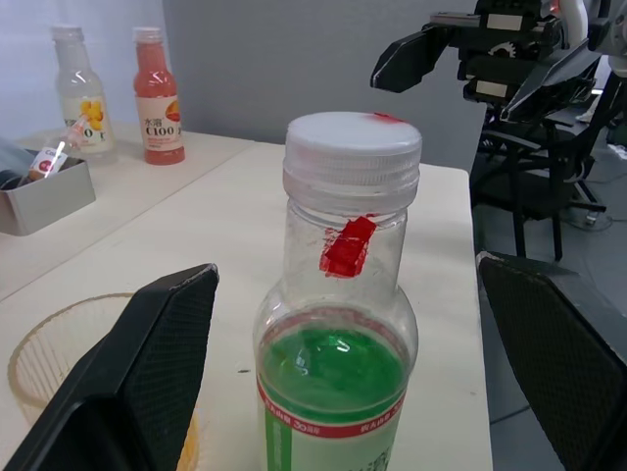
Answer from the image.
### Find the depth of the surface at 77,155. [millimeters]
565 mm

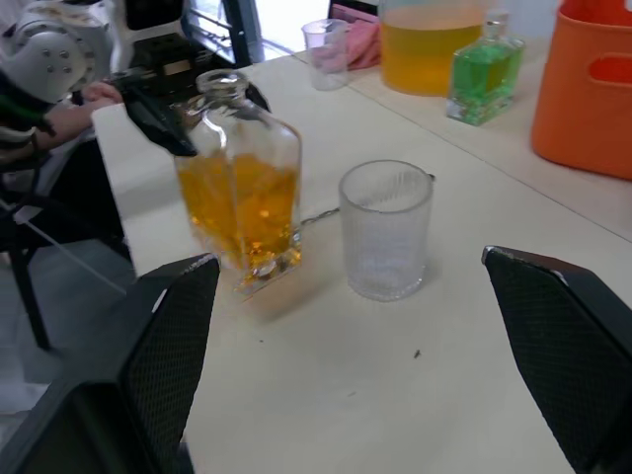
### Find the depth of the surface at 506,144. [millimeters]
476 mm

